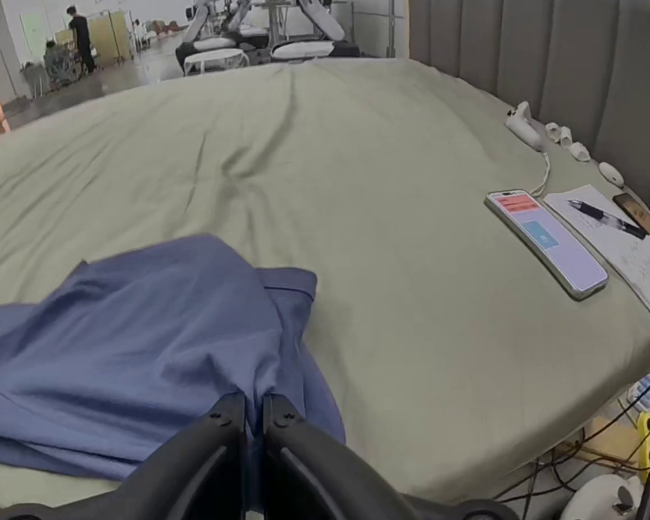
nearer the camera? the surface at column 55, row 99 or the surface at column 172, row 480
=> Closer: the surface at column 172, row 480
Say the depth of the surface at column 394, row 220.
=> Somewhere near 29.7 cm.
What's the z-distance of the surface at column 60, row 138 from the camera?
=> Around 52.0 cm.
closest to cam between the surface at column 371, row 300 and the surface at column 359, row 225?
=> The surface at column 371, row 300.
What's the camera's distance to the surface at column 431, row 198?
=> Maybe 33.0 cm.
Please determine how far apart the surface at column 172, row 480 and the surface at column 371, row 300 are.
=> Around 18.6 cm.
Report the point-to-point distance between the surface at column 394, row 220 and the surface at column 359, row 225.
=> Just about 3.4 cm.
